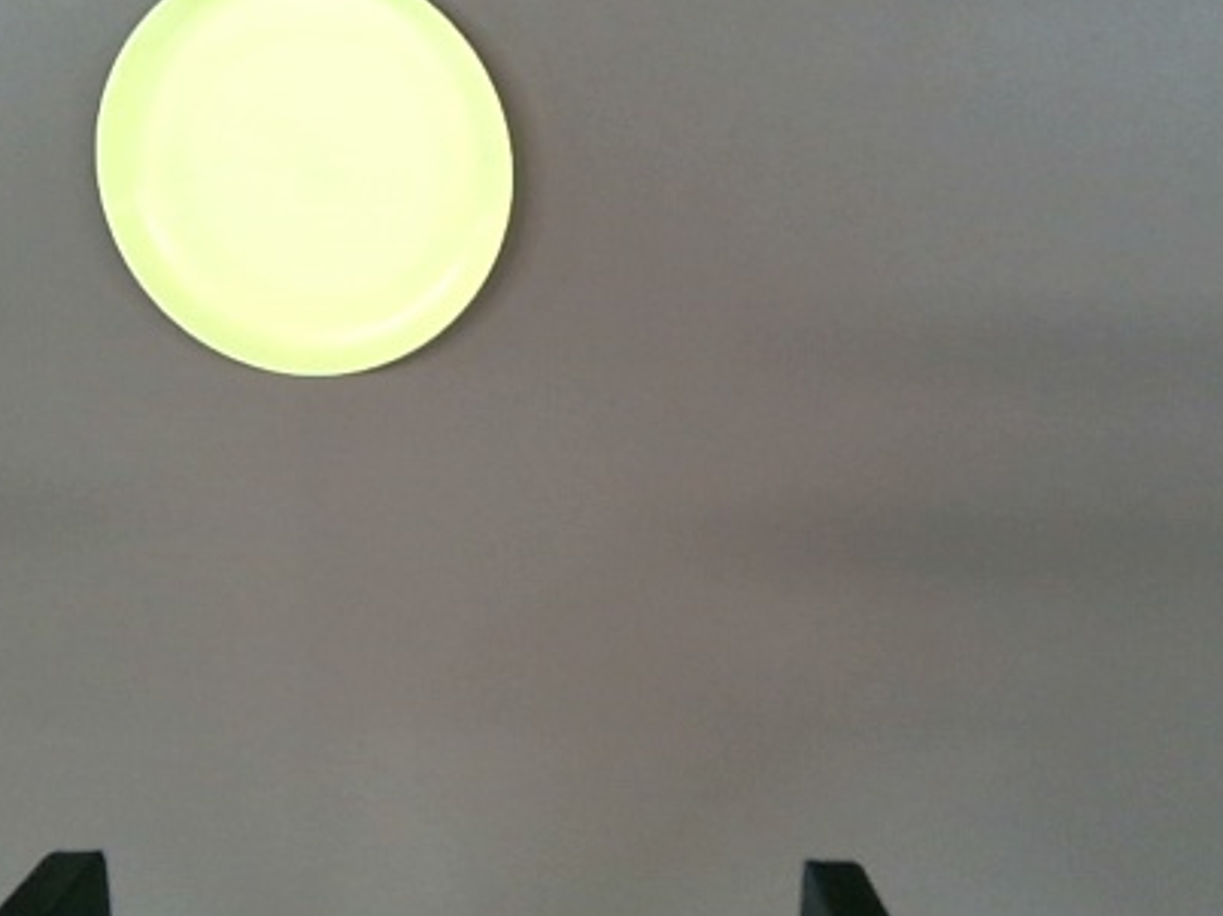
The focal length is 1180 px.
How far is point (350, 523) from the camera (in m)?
0.598
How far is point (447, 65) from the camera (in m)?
0.519
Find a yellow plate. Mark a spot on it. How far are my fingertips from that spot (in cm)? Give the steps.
Where the fingertips would meet: pixel (467, 890), depth ~ 16.4 cm
Yellow plate: pixel (308, 162), depth ~ 53.7 cm
Forward = object depth - fingertip depth = 53.7 - 16.4 = 37.3 cm
Right of the fingertips ~ -9.8 cm
Down from the fingertips ~ -19.7 cm
Total distance = sqrt(forward**2 + right**2 + down**2) = sqrt(37.3**2 + (-9.8)**2 + (-19.7)**2) = 43.3 cm
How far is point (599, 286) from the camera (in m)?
0.559
